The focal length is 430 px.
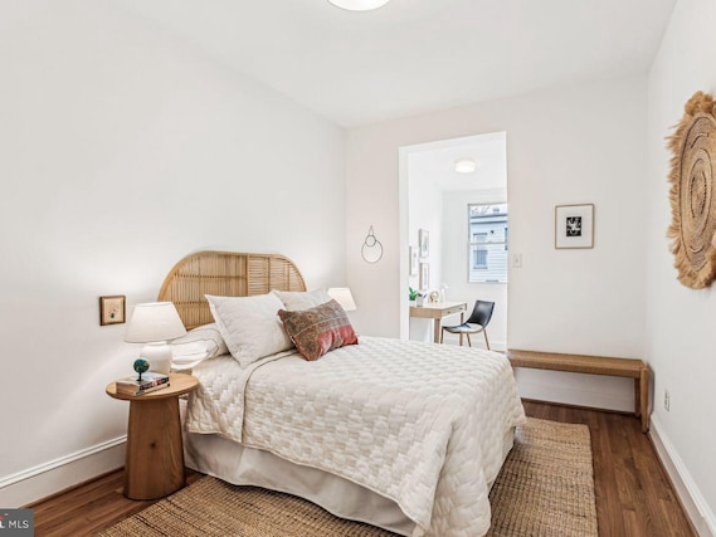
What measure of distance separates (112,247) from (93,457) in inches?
45.1

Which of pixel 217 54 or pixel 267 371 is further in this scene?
pixel 217 54

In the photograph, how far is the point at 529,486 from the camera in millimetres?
2248

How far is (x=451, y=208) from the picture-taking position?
22.3ft

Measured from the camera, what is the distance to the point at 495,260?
6.55 meters

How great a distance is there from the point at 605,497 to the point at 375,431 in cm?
128

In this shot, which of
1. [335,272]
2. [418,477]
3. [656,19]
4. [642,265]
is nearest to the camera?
[418,477]

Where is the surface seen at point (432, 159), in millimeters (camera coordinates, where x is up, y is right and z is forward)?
(1364, 922, 5386)

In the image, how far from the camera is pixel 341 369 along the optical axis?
228 centimetres

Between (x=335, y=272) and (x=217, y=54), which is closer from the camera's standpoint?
(x=217, y=54)

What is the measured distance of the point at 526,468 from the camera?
8.02 ft

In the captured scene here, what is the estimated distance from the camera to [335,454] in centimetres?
194

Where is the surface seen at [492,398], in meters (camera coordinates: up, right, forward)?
(-0.65, 0.68, 2.19)

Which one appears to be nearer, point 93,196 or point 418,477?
point 418,477

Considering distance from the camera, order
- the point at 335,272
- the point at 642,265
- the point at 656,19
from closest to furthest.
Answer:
the point at 656,19
the point at 642,265
the point at 335,272

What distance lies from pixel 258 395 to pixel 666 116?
3.00 meters

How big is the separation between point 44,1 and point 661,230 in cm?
377

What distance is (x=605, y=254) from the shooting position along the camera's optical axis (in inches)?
139

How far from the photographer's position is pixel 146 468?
6.94 ft

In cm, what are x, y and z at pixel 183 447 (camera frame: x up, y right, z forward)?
(-96, -94, 229)

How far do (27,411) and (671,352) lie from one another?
3.47 metres

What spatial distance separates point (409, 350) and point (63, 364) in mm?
1923

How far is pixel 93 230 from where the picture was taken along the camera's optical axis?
2.30m
